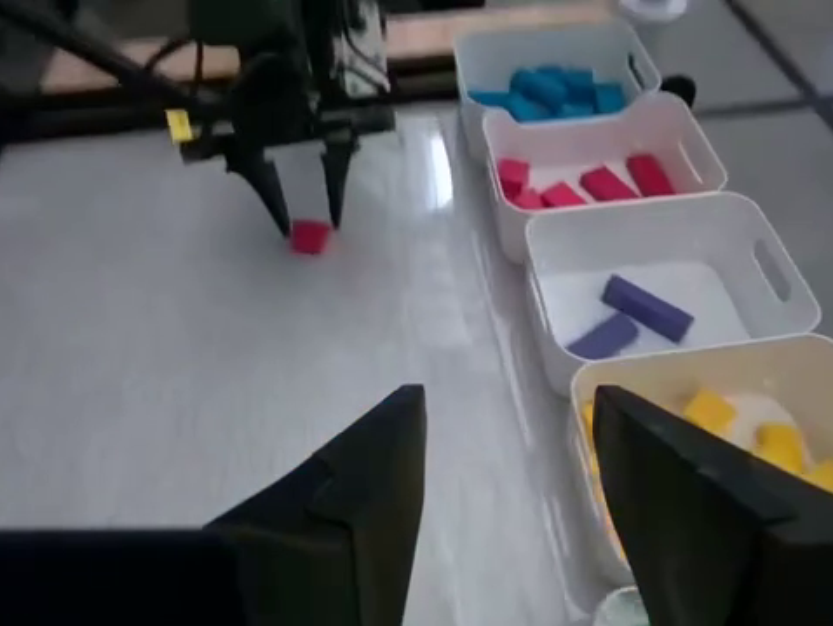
the purple bar near [671, 321] L/R - Right.
